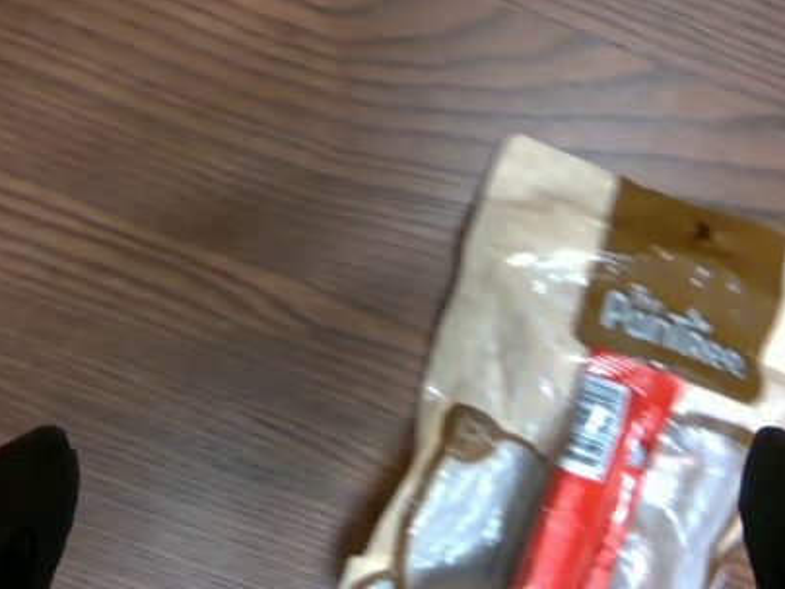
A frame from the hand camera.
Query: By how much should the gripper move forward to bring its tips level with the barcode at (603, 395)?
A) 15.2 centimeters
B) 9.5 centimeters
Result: B
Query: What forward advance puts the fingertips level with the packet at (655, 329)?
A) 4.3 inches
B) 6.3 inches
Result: A
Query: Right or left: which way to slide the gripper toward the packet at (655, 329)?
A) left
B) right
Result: B
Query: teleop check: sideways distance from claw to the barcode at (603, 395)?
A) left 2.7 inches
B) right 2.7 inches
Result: B
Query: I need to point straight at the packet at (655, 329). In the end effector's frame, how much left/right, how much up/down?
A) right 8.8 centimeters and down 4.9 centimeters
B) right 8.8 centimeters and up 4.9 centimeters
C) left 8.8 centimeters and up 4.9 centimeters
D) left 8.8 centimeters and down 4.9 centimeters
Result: A
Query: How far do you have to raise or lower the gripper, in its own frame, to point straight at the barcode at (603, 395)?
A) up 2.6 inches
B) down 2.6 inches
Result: B
